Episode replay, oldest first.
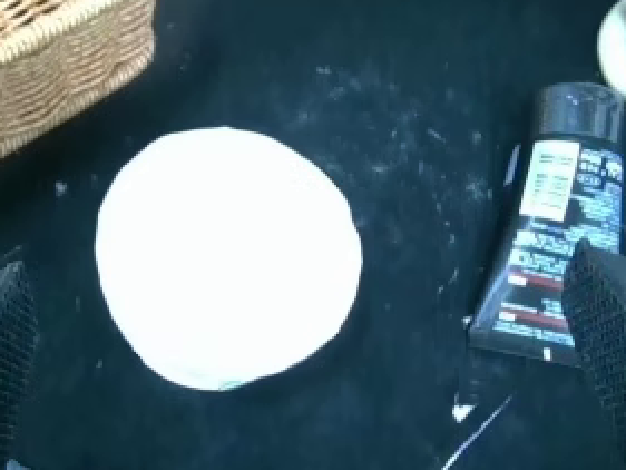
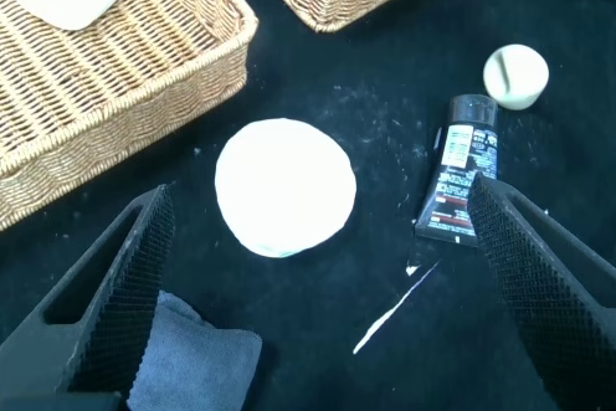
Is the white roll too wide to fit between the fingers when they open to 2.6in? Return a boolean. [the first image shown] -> True
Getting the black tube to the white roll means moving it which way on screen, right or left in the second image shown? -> Left
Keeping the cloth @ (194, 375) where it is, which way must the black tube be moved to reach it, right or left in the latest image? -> Left
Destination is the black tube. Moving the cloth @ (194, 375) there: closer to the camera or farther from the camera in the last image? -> Farther
